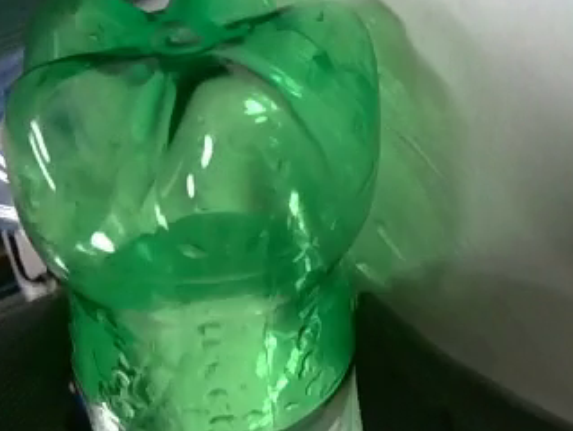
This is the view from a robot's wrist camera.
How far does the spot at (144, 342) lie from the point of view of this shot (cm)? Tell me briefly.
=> 11.6 centimetres.
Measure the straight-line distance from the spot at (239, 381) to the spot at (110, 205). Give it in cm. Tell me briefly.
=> ~3.8 centimetres
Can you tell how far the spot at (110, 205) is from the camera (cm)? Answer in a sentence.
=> It's 10.4 centimetres away.
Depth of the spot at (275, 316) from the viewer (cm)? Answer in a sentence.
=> It's 11.5 centimetres away.
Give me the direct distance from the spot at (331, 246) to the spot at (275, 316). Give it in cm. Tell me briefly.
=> Around 1.5 centimetres, point to point.
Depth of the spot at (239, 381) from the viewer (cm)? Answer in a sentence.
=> The depth is 11.9 centimetres.
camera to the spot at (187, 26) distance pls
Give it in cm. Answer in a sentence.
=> Its depth is about 11.1 centimetres.
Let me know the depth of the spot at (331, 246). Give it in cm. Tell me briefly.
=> 11.4 centimetres or so.
